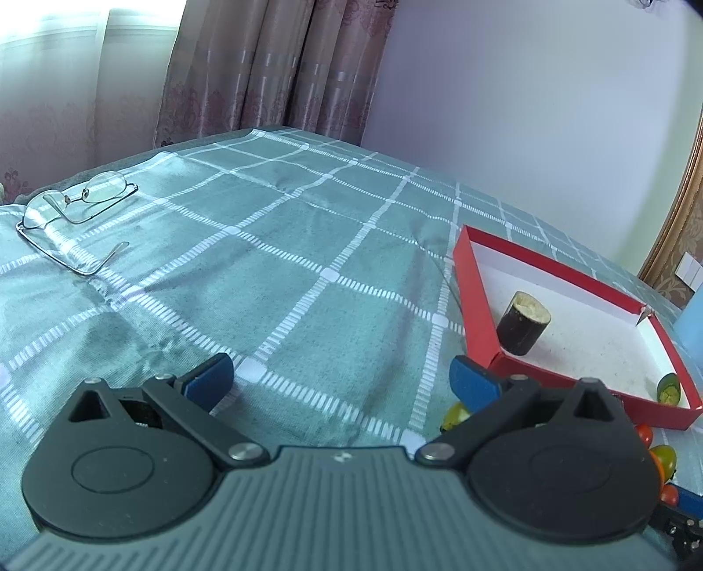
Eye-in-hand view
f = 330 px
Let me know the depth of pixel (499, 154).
Pixel (499, 154) appears at a camera distance of 100.7 cm.
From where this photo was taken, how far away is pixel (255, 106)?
Relative to the camera, pixel (255, 106) sits at a depth of 77.5 cm.
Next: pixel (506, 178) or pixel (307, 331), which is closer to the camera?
In the comparison between pixel (506, 178) and pixel (307, 331), the closer to the camera is pixel (307, 331).
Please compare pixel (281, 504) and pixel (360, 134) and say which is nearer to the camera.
Weighing pixel (281, 504) against pixel (360, 134) for camera distance, the nearer is pixel (281, 504).
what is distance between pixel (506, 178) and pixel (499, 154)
The actual distance between pixel (506, 178) and pixel (499, 154) is close to 9.0 cm.
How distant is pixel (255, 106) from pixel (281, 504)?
From pixel (281, 504) to pixel (255, 106) it is 91.5 cm.
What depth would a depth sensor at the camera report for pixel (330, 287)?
The distance between the lens and pixel (330, 287) is 23.0 cm.
